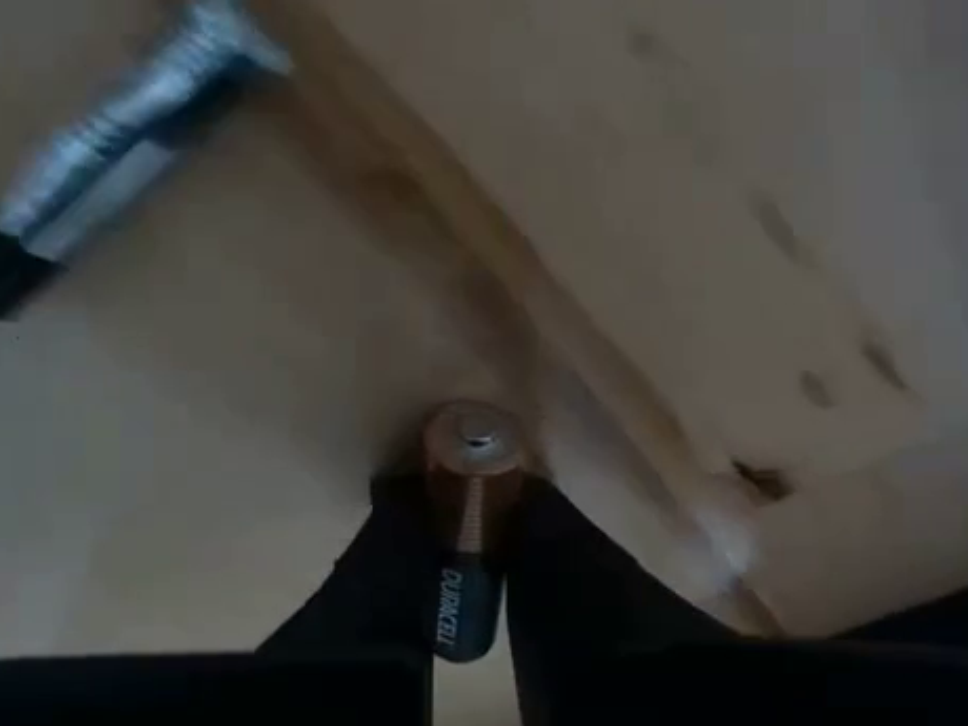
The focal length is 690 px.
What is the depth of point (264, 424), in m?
0.099
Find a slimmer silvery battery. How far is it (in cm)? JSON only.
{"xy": [110, 154], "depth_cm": 7.0}
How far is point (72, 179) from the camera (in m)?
0.072
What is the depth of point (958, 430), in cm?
10.6
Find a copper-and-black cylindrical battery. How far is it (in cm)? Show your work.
Location: (470, 434)
Edge pixels: (472, 402), (485, 654)
Size in the image = √((485 − 472)² + (654 − 402)²) = 252 px
True size ≈ 3.6 cm
Distance from the camera = focal length × true size / size in the image = 690 × 3.6 / 252 = 9.9 cm
